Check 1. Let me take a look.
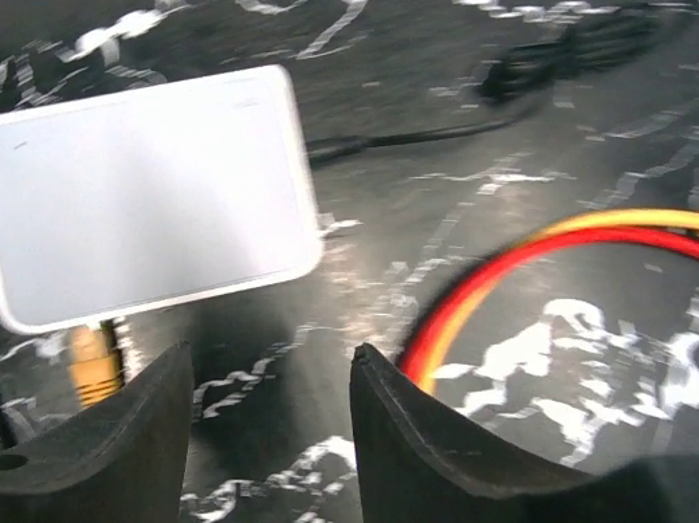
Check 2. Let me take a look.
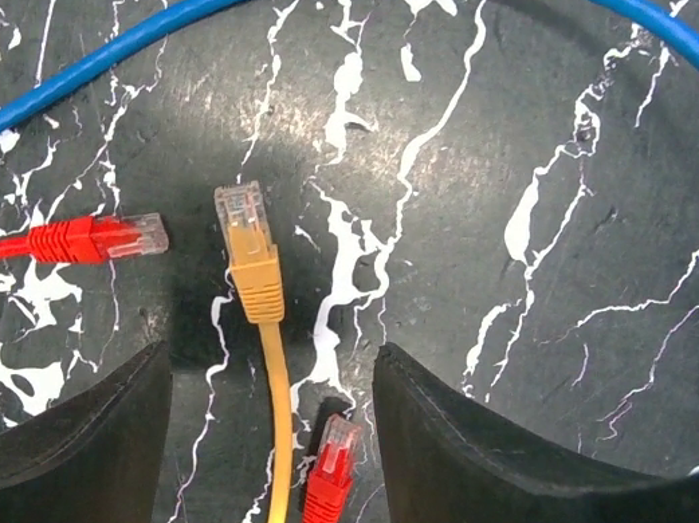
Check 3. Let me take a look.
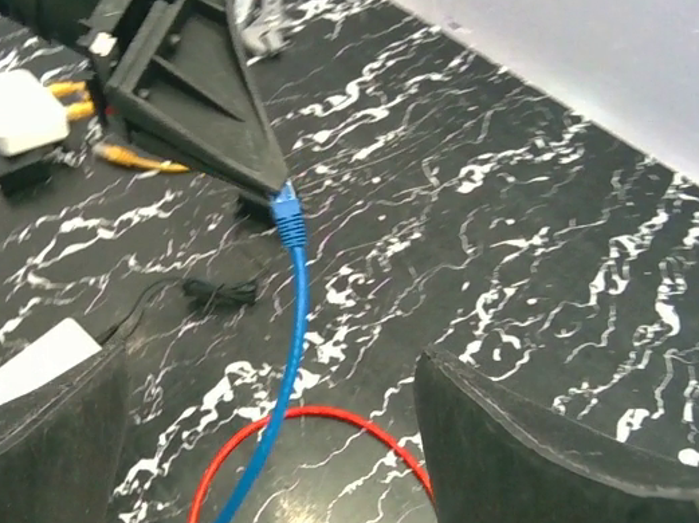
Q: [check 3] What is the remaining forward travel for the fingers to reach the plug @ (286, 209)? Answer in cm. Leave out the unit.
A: 11.4
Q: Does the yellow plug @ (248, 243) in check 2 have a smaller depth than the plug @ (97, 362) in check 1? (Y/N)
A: Y.
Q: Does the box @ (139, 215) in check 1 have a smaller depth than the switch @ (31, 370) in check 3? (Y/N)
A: Y.
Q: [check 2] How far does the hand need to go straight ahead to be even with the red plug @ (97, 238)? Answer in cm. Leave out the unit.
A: 4.1
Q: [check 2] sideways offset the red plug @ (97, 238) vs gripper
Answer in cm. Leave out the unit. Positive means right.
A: -4.7
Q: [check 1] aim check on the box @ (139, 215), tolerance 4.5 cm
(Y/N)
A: Y.
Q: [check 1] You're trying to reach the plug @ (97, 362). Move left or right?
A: left
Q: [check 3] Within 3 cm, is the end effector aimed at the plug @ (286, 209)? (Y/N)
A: N.
